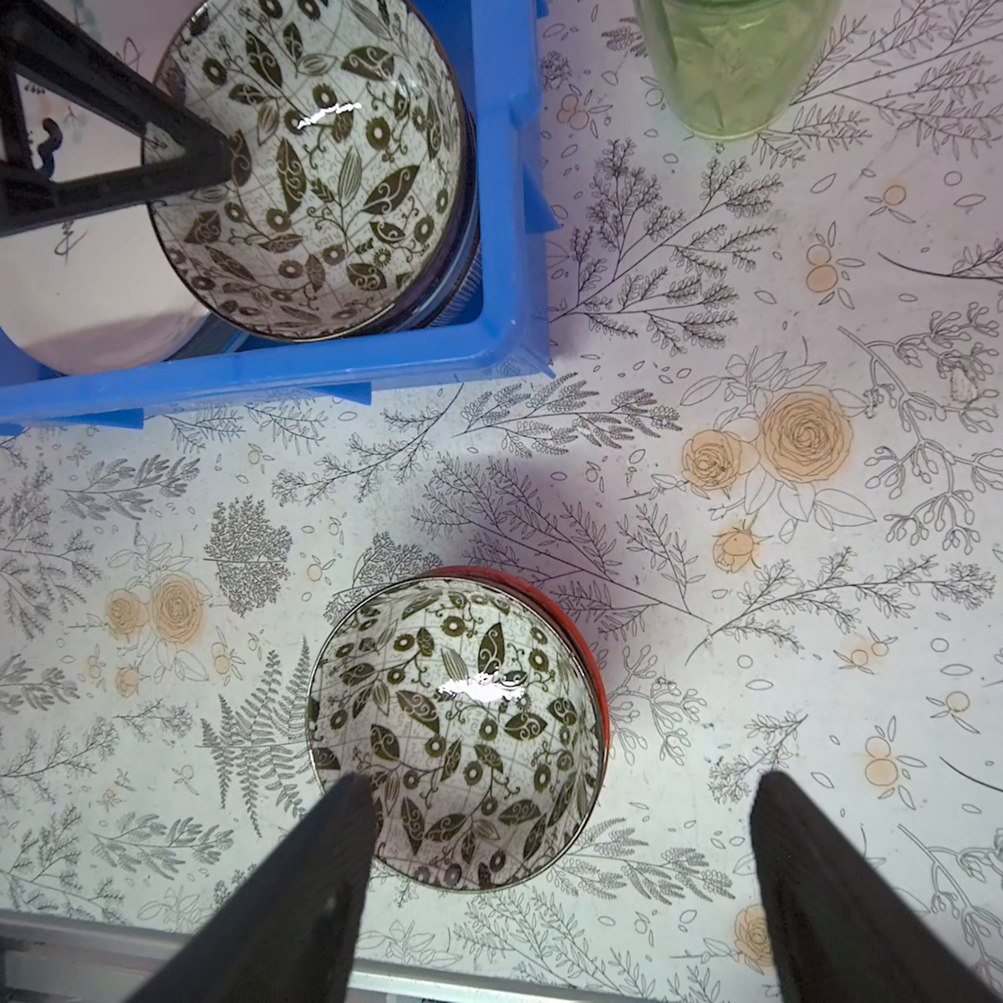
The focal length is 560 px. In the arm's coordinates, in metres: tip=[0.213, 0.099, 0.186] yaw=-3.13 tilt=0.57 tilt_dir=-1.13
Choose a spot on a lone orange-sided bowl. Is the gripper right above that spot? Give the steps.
Lone orange-sided bowl: pixel (455, 730)
Where the gripper would land: (653, 618)
Gap right in the image ≈ -0.087 m
Gap up in the image ≈ -0.046 m
Image right, in the arm's axes = (cos(yaw), sin(yaw)) = (cos(-3.13), sin(-3.13)) = (-1.000, -0.012)
Image up, in the arm's axes = (-sin(yaw), cos(yaw)) = (0.012, -1.000)
Move = gap right × image right + gap up × image up = -0.087 × (-1.000, -0.012) + (-0.046) × (0.012, -1.000) = (0.086, 0.047) m
Goal = tip + move = (0.213, 0.099) + (0.086, 0.047) = (0.299, 0.146) m
Length of the move = √(0.086² + 0.047²) = 0.098 m
Lined up (within 0.02 m)? 0.098 ≥ 0.02, so no
